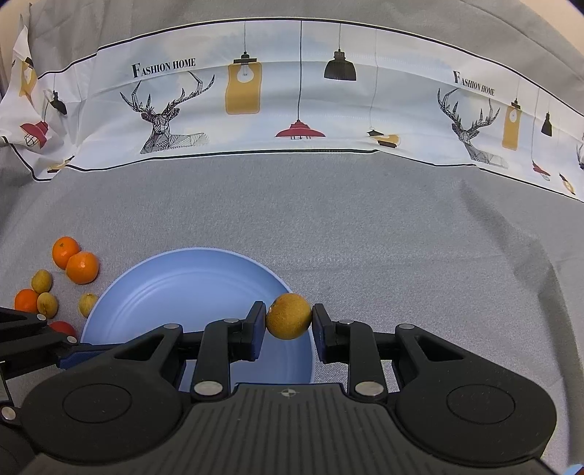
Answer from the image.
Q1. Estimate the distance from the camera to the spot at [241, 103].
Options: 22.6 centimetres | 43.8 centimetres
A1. 43.8 centimetres

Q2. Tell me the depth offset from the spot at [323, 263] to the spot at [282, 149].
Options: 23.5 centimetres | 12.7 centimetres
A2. 12.7 centimetres

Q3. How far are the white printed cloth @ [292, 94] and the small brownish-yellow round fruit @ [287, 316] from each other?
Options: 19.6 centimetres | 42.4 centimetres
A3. 42.4 centimetres

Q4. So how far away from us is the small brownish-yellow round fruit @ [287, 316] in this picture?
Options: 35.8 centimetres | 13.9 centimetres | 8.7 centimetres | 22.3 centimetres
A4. 13.9 centimetres

